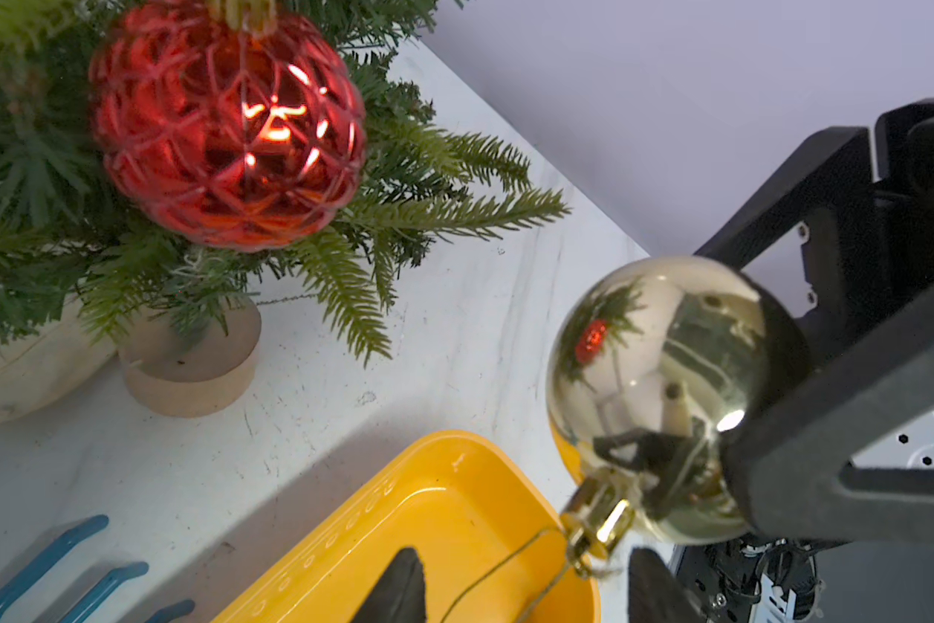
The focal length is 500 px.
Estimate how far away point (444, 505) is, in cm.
37.5
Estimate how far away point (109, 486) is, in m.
0.29
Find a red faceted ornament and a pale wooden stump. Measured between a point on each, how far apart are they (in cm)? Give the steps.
Red faceted ornament: pixel (228, 120), depth ≈ 9.8 cm
Pale wooden stump: pixel (192, 361), depth ≈ 30.7 cm
Offset in the image plane ≈ 16.6 cm
Depth offset = 30.7 − 9.8 = 20.9 cm
Straight-line distance = √(offset in the image plane² + depth offset²) = √(16.6² + 20.9²) = 26.7 cm
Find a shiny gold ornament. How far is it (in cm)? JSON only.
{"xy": [655, 394], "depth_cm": 9.4}
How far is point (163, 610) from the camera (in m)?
0.27
